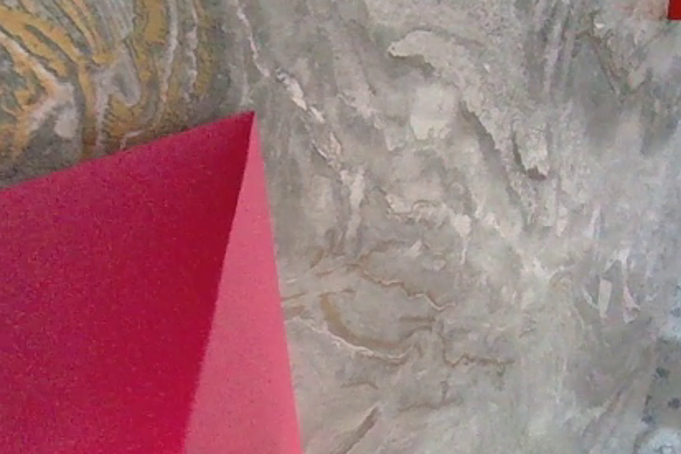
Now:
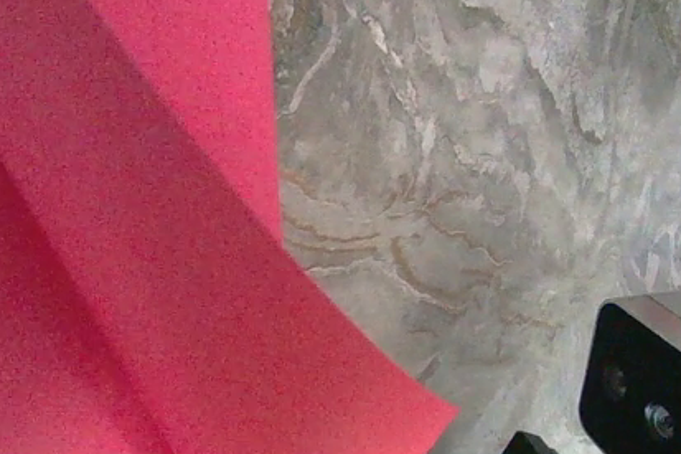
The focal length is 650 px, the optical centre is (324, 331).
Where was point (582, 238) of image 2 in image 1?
[530, 273]
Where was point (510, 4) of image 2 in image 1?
[441, 50]
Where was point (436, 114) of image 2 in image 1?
[364, 166]
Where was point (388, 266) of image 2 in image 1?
[318, 323]
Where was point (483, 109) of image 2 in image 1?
[417, 157]
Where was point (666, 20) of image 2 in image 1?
[608, 54]
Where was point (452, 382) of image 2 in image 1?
[395, 429]
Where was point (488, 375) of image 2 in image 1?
[435, 418]
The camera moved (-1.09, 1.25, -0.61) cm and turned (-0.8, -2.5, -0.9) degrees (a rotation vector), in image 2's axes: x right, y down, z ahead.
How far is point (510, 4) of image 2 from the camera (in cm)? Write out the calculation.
Same point in image 1: (441, 50)
Lens distortion: small
With the camera's turn undone = (441, 50) rotated by (0.8, 2.5, 0.9) degrees = (476, 39)
Shift in y = 39 − 4 = 35 px
Pixels from centre = 39 − 331 = -292 px
Depth = (focal length × move down − pixels from centre × move ahead) ÷ shift = (650 × 1.25 − (-292) × (-0.61)) ÷ 35 = (812.5 − 178.12) ÷ 35 = 634.38 ÷ 35 = 18.1 cm
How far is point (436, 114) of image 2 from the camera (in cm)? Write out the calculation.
Same point in image 1: (364, 166)
Lens distortion: small
With the camera's turn undone = (364, 166) rotated by (0.8, 2.5, 0.9) degrees = (395, 157)
Shift in y = 157 − 114 = 43 px
Pixels from centre = 157 − 331 = -174 px
Depth = (focal length × move down − pixels from centre × move ahead) ÷ shift = (650 × 1.25 − (-174) × (-0.61)) ÷ 43 = (812.5 − 106.14) ÷ 43 = 706.36 ÷ 43 = 16.4 cm
